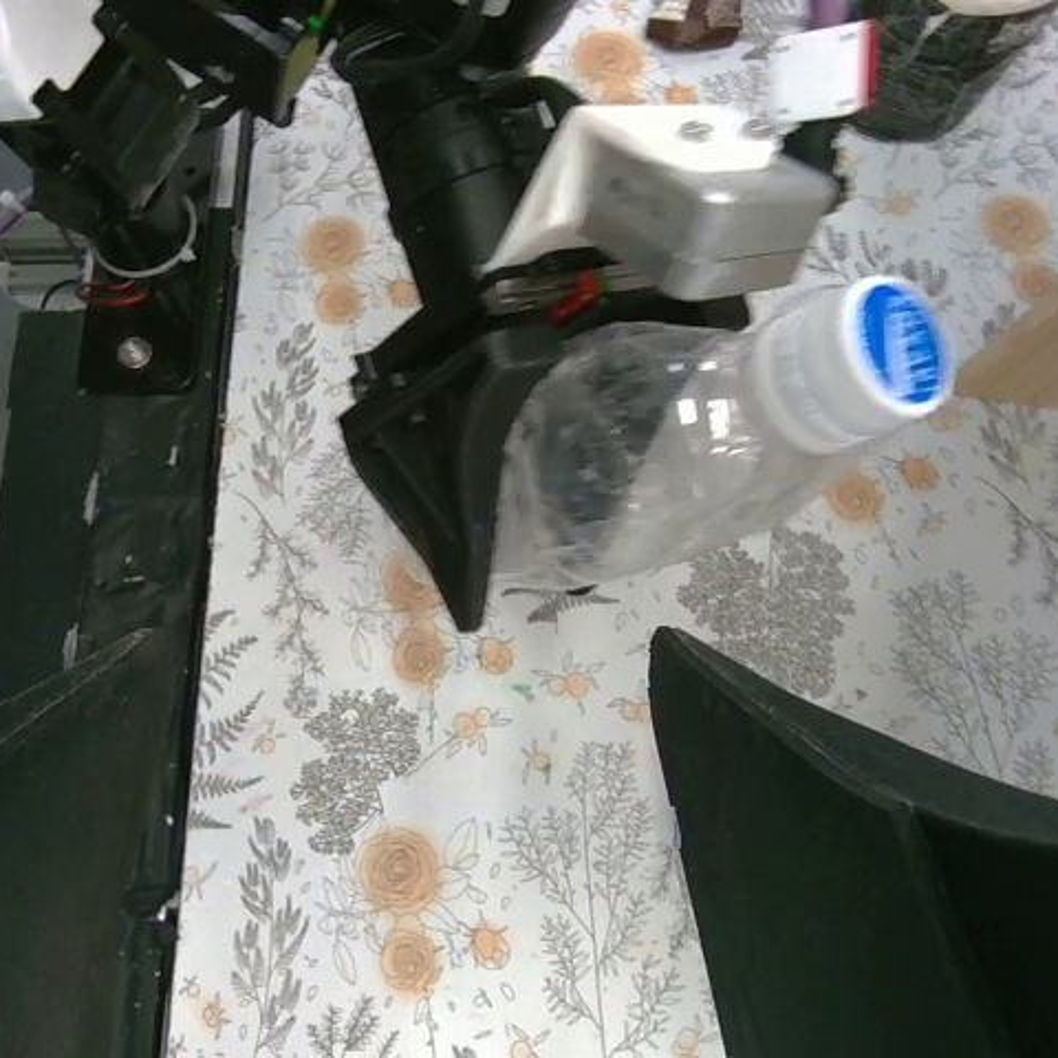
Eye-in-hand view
If we cropped this photo down to only its left half, would the white cap seen at x=854, y=364 still be in it?
=> no
Cutting a strip off one side of this photo to lose the white cap seen at x=854, y=364 but keep the bottle seen at x=673, y=441, which side should I cut, left or right?
=> right
